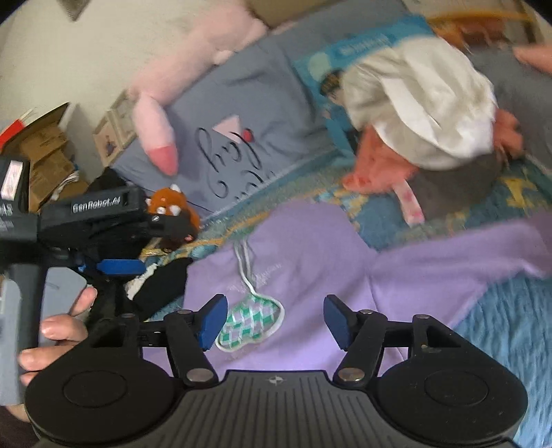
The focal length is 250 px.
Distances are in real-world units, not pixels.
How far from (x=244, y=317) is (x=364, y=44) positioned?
70.9cm

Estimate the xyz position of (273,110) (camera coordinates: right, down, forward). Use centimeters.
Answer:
(-1.0, -40.2, 72.8)

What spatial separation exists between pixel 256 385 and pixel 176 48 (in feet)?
3.420

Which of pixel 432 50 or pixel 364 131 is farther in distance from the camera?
pixel 364 131

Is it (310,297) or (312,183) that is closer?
(310,297)

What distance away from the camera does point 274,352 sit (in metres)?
0.335

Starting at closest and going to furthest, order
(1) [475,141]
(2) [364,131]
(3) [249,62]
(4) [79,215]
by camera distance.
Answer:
(4) [79,215], (1) [475,141], (2) [364,131], (3) [249,62]

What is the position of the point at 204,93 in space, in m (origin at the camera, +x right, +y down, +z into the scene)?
(-0.249, -0.499, 0.754)

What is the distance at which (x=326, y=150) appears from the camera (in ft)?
2.384

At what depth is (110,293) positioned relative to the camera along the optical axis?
2.407ft

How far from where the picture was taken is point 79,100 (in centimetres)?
96.1

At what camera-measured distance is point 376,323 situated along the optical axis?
8.3 centimetres

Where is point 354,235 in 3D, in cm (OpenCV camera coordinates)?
(12.2, -0.7, 39.2)

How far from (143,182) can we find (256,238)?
2.472 feet

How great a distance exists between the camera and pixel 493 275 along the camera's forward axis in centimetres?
23.1

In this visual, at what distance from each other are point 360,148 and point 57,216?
1.879 feet

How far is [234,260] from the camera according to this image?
0.588 metres

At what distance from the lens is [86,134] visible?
108.5cm

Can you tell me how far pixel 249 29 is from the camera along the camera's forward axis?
24.16 inches

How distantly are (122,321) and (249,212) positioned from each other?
719 mm

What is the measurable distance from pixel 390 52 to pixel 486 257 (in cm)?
40.6

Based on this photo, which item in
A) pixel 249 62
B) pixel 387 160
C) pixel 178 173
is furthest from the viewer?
pixel 178 173

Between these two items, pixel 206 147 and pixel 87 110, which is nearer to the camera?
pixel 206 147
